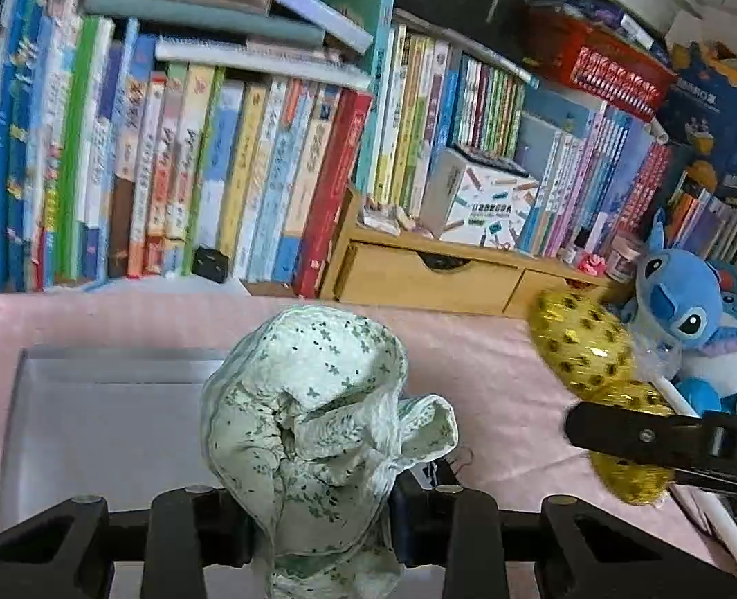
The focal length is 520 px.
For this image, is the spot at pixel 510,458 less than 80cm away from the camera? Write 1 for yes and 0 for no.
1
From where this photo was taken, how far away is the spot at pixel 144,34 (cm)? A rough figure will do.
37
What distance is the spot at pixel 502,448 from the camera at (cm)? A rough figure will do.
45
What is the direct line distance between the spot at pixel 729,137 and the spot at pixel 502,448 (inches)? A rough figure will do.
23
